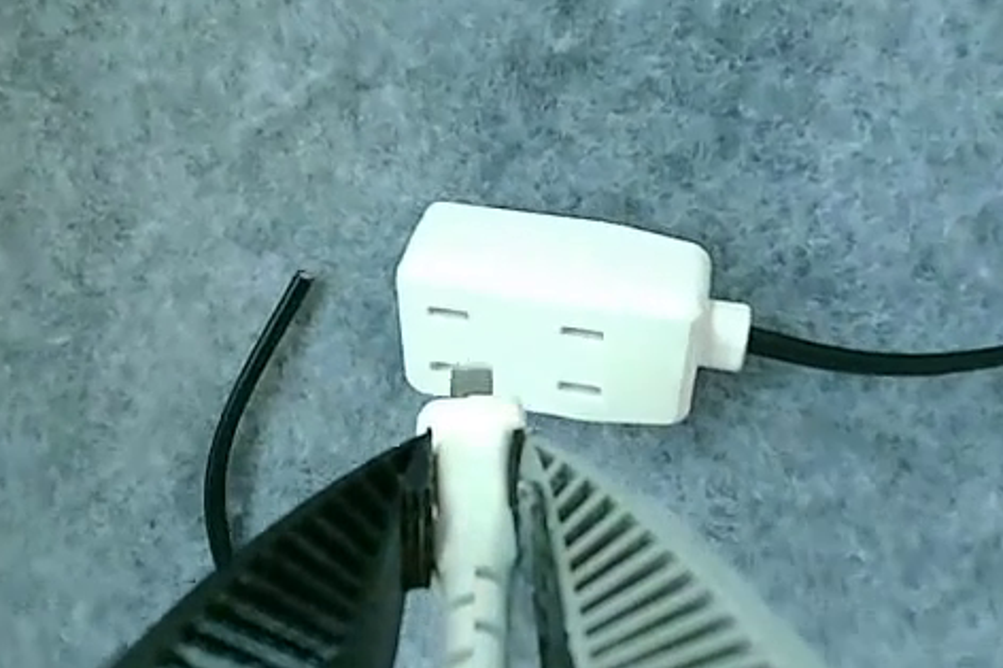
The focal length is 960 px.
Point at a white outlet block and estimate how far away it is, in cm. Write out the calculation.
Pixel: (553, 320)
Edge pixels: (395, 293), (746, 343)
Apparent span = √((746 - 395)² + (343 - 293)²) = 355 px
Real span ≈ 5.4 cm
Depth = focal length × real span / apparent span = 960 × 5.4 / 355 = 14.6 cm
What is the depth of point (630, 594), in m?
0.096
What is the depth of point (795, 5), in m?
0.155
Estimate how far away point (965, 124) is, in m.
0.154
